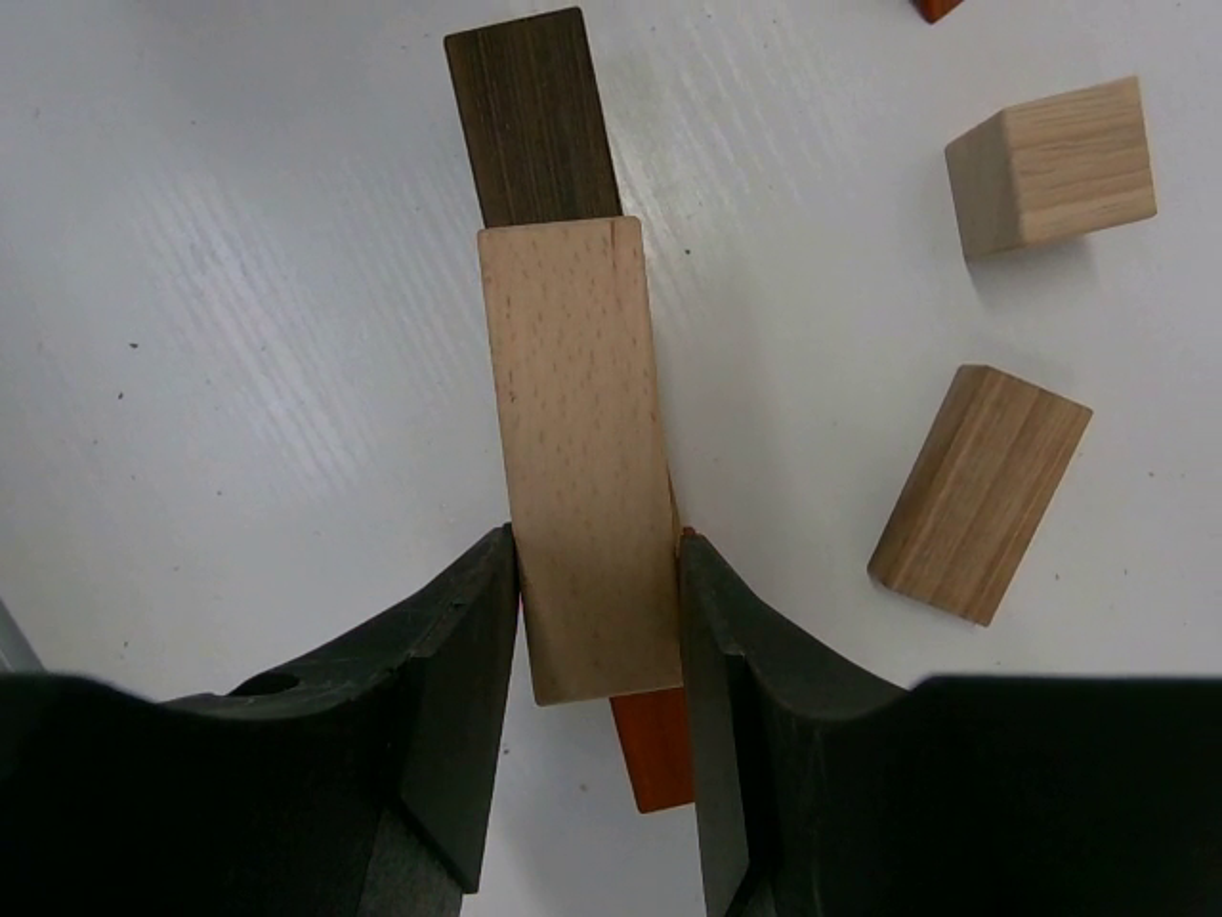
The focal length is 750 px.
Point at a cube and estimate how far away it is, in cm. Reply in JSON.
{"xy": [1054, 170], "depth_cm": 15.7}
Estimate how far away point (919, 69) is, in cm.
18.2
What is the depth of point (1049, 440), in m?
0.180
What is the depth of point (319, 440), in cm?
19.4
